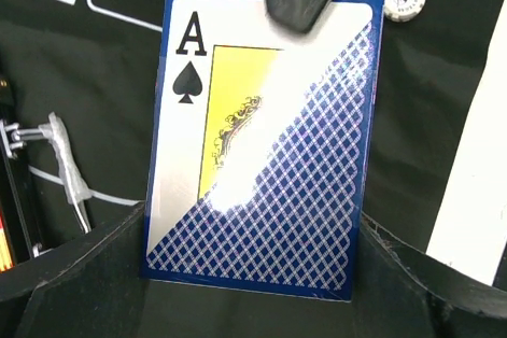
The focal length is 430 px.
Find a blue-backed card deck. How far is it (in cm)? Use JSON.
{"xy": [263, 110], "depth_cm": 13.0}
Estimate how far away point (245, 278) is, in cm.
12.7
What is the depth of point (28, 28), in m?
0.37
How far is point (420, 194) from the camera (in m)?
0.34
